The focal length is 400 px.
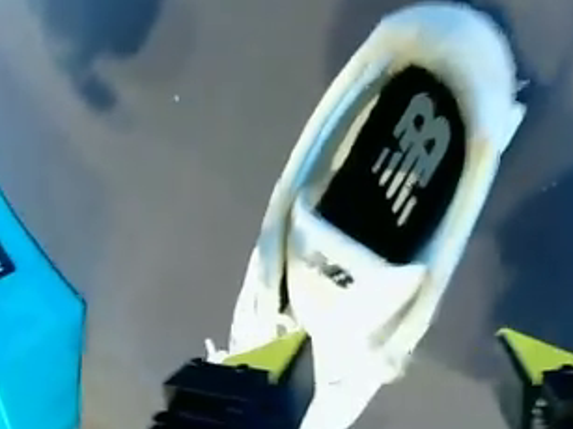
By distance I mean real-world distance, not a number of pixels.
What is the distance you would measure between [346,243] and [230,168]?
0.471 feet

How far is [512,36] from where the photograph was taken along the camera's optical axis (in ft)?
0.578

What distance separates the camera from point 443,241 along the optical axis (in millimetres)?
138

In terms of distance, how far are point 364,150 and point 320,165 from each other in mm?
38

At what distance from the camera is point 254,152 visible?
25.4 cm

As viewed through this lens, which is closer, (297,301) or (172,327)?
(297,301)

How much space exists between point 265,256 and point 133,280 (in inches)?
8.68

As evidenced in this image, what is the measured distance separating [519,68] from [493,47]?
0.323ft

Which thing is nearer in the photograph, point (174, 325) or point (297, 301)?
point (297, 301)

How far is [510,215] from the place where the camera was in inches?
8.01

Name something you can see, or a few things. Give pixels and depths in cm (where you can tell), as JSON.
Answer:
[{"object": "black insole", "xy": [396, 163], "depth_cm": 18.4}, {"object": "white shoe", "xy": [376, 241]}]

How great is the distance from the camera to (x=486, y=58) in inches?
4.15

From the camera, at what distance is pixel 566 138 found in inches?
7.04

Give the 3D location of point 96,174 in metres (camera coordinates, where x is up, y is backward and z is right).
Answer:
(0.030, -0.319, -0.171)

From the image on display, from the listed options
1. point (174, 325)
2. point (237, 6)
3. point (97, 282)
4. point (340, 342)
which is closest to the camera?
point (340, 342)

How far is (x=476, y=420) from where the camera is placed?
249 millimetres

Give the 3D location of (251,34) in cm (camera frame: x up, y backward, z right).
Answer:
(11.2, -23.5, -2.8)

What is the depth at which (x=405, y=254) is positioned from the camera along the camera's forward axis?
188 mm
